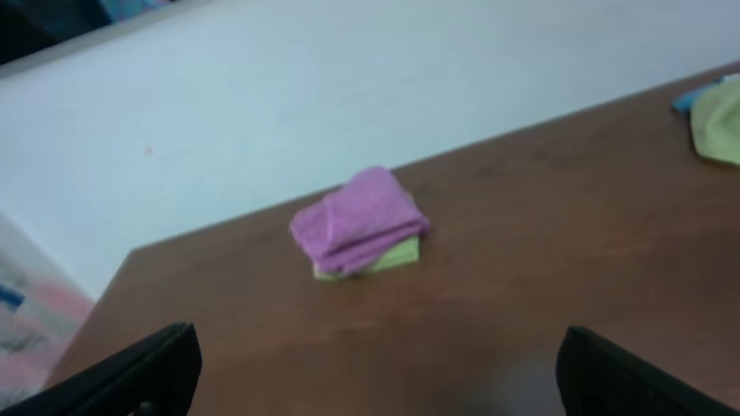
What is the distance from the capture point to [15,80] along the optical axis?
2.232 feet

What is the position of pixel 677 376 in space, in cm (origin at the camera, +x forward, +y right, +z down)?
(33.3, 26.6, 14.6)

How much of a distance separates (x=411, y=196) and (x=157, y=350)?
0.601 meters

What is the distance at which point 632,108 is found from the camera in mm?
673

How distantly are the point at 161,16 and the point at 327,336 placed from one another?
586 millimetres

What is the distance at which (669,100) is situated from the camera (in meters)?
0.660

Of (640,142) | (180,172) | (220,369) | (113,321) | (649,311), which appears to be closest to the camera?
(649,311)

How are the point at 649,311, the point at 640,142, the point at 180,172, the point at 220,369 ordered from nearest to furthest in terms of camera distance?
1. the point at 649,311
2. the point at 220,369
3. the point at 640,142
4. the point at 180,172

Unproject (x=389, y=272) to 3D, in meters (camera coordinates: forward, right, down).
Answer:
(0.539, 0.027, 0.089)

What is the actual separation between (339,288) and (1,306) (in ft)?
2.404

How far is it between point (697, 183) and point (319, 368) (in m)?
0.527

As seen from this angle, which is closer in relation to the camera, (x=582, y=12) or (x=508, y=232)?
(x=508, y=232)

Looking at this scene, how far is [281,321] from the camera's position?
1.742 ft

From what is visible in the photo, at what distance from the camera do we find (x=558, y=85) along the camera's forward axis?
713mm

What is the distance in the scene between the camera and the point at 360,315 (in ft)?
1.628

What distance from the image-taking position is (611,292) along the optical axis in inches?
16.30

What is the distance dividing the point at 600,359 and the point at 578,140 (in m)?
0.662

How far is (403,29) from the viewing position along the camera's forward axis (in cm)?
66.2

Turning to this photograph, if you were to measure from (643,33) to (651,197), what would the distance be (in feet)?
1.193

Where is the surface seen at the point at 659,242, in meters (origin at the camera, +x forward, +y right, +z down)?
(0.444, 0.333, 0.040)

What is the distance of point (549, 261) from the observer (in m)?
0.471

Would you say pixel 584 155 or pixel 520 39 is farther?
pixel 520 39

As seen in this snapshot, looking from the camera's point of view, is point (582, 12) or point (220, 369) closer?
point (220, 369)
